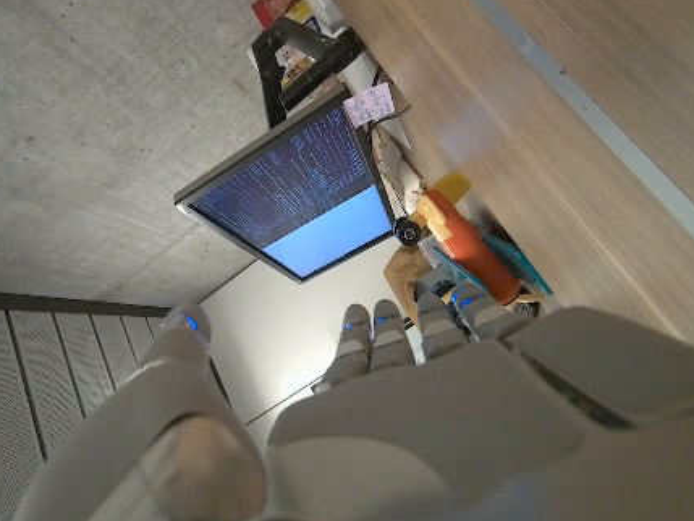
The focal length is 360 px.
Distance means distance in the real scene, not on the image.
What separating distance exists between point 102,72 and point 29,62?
6.62 inches

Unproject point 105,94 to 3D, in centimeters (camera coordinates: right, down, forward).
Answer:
(-72.4, -45.6, 100.9)

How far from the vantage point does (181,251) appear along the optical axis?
1.844 m

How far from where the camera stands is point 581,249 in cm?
35.6

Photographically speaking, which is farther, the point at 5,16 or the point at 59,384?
the point at 59,384

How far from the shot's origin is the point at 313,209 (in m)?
0.859

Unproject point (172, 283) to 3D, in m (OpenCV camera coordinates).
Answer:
(-1.072, 0.132, 2.063)

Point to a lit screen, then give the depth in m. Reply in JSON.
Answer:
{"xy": [298, 186], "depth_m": 0.762}

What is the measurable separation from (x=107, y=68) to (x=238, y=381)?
1.836m

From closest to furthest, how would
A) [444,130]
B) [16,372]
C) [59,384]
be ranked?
[444,130] → [16,372] → [59,384]

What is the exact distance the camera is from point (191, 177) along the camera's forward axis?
146.4cm

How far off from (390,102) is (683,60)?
1.656ft

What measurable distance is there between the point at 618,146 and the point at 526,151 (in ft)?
0.339

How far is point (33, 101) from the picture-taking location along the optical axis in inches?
35.48

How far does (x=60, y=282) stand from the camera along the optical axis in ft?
4.842

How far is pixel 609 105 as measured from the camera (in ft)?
0.769

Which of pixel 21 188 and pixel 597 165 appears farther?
pixel 21 188

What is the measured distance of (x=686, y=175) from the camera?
0.707 ft
